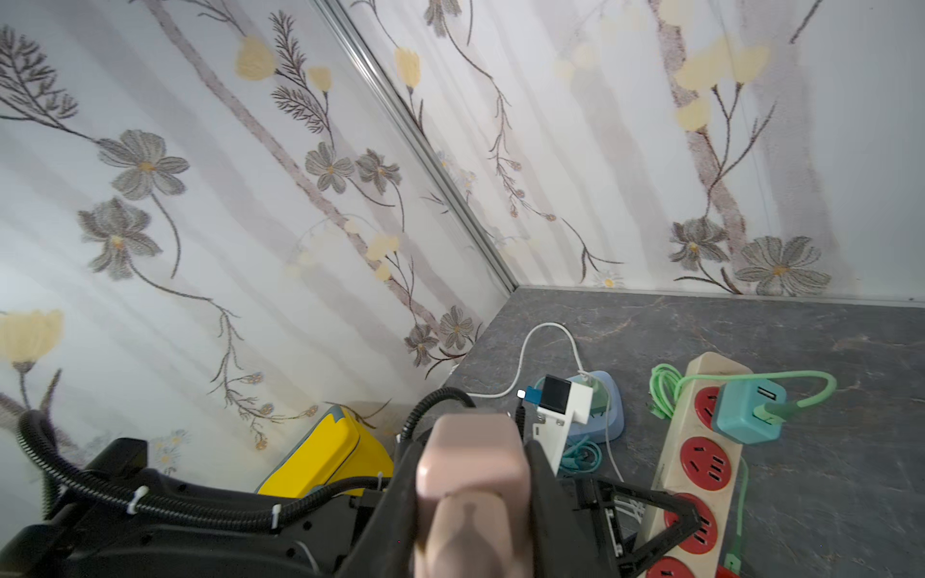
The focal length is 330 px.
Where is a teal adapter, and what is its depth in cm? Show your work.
Position in the image: (743, 396)
Opposite edges: (743, 443), (754, 380)
Apparent span = √((754 − 743)² + (443 − 380)²) = 64 px
Physical span ≈ 4.6 cm
Distance from the camera = focal length × physical span / apparent span = 330 × 4.6 / 64 = 23.7 cm
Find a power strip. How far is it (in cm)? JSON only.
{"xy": [698, 462], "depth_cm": 26.4}
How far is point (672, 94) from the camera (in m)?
0.424
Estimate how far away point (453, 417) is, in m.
0.095
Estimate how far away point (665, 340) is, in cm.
52.3
